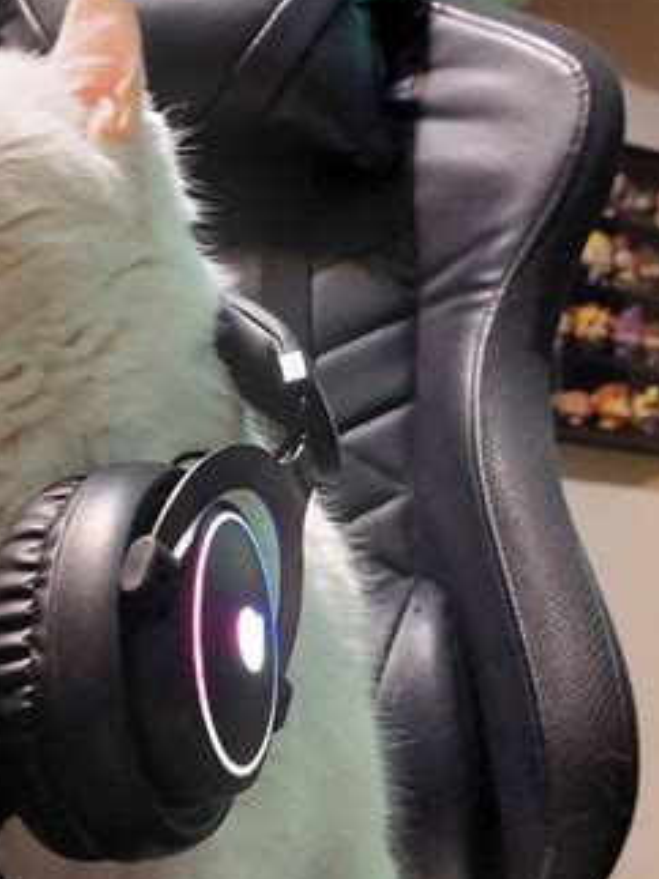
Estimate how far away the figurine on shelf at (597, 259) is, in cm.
220.1
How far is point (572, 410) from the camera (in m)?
2.143
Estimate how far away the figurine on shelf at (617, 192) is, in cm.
223.0
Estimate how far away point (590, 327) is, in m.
2.178
